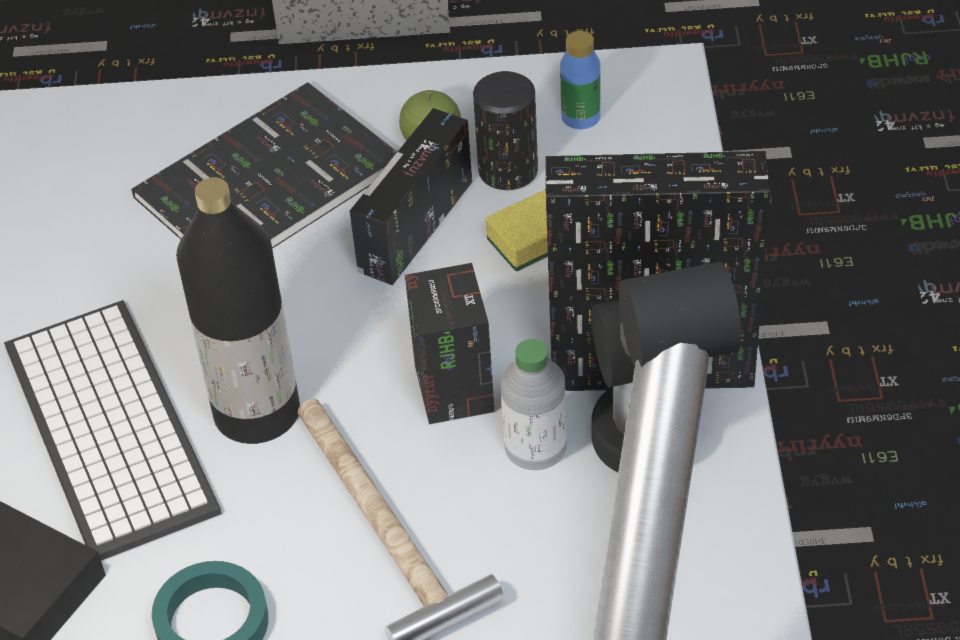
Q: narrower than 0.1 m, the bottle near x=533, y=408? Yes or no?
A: Yes
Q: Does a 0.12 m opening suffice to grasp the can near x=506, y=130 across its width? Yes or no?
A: Yes
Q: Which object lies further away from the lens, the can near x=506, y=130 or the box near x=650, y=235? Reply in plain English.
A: The can is the farther one.
